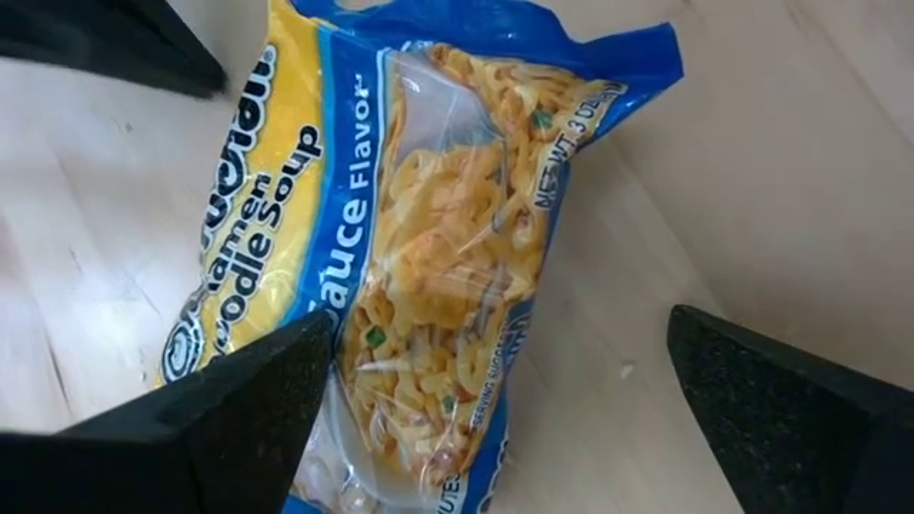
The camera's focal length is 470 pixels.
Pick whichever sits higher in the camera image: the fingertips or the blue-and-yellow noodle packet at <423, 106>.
In the camera image, the blue-and-yellow noodle packet at <423, 106> appears higher than the fingertips.
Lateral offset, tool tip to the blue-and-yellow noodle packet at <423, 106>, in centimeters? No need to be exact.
Around 2 cm left.
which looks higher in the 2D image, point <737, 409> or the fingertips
The fingertips are higher in the 2D image.
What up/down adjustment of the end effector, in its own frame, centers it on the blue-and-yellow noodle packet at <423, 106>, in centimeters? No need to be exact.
Move 5 cm up.
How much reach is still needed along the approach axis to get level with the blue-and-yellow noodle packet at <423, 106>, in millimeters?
About 9 mm along the axis.
